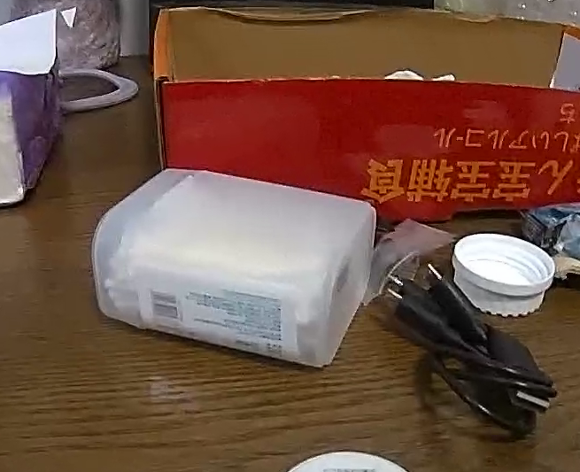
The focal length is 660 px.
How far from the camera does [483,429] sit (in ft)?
0.631

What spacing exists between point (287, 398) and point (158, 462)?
0.154 ft

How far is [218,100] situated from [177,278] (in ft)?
0.291

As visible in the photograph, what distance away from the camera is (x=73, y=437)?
18.6cm

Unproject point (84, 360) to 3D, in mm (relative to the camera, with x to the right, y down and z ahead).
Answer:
(-72, 42, 219)

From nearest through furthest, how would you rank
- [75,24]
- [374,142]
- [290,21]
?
[374,142]
[290,21]
[75,24]

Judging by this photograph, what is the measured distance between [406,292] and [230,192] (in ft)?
0.238

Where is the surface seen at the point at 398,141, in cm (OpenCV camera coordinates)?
(4.8, -4.2, 28.8)

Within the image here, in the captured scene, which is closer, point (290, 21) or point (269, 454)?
point (269, 454)

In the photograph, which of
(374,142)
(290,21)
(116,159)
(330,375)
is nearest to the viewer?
(330,375)

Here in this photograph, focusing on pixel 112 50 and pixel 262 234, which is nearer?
pixel 262 234

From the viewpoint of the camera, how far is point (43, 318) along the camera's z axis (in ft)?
0.794

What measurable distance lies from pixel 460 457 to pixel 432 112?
0.157 metres

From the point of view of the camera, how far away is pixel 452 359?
8.06 inches

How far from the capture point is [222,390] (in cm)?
20.8

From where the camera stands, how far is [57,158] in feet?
1.292

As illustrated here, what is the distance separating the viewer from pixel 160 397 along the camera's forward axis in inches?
8.02

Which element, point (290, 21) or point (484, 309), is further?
point (290, 21)

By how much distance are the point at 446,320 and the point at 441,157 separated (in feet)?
0.330

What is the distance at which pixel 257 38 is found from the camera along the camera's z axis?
479 millimetres

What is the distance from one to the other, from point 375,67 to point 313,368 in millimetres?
341

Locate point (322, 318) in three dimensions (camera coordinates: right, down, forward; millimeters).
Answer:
(10, 25, 204)

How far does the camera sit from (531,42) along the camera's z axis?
51.3 centimetres
